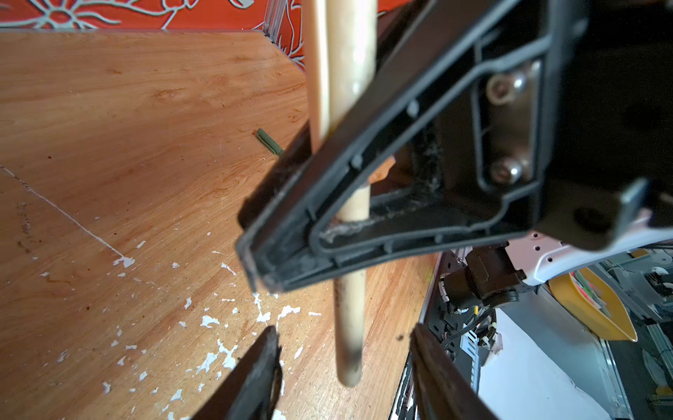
depth to the spot at pixel 132,188: 296 mm
more distant of the spot at pixel 561,147 / the spot at pixel 552,319: the spot at pixel 552,319
range to the spot at pixel 581,377: 525 mm
the spot at pixel 218,14 distance from viewpoint: 573 mm
the spot at pixel 359,395 z distance from camera: 294 mm
measured depth of the spot at pixel 574,293: 627 mm
